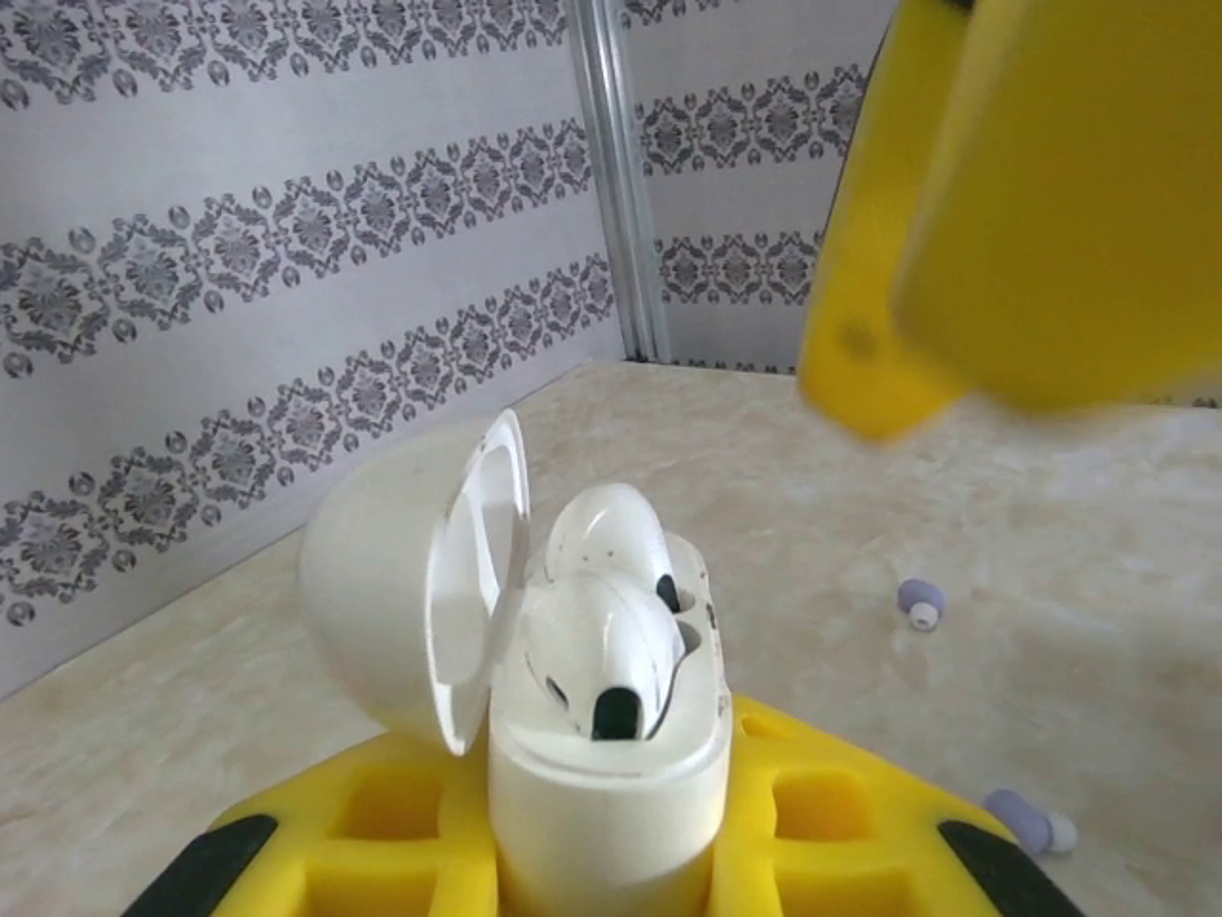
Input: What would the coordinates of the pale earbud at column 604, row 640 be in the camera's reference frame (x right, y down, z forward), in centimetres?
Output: (0.0, 1.4, 6.1)
